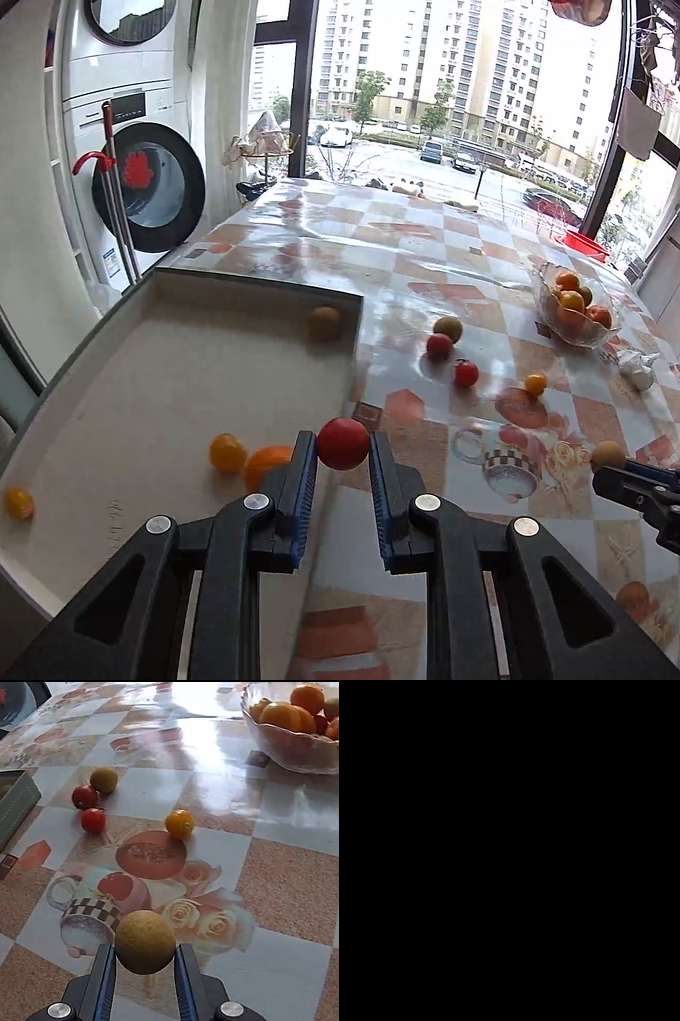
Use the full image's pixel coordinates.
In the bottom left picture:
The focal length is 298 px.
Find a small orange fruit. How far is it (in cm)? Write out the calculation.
Pixel: (179, 823)
Edges: (171, 812), (189, 837)
Apparent size = √((189 − 171)² + (837 − 812)²) = 31 px
Physical size ≈ 2.1 cm
Distance = focal length × physical size ÷ apparent size = 298 × 2.1 ÷ 31 = 20.2 cm
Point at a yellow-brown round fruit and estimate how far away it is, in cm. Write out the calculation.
Pixel: (145, 942)
Edges: (132, 912), (156, 972)
Apparent size = √((156 − 132)² + (972 − 912)²) = 65 px
Physical size ≈ 2.6 cm
Distance = focal length × physical size ÷ apparent size = 298 × 2.6 ÷ 65 = 11.9 cm
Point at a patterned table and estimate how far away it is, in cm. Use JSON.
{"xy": [296, 887], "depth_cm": 16.4}
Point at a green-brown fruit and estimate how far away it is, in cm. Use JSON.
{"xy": [103, 780], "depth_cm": 24.8}
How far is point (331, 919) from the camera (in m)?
0.146
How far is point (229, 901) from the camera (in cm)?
17.2
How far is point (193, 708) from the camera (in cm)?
31.8
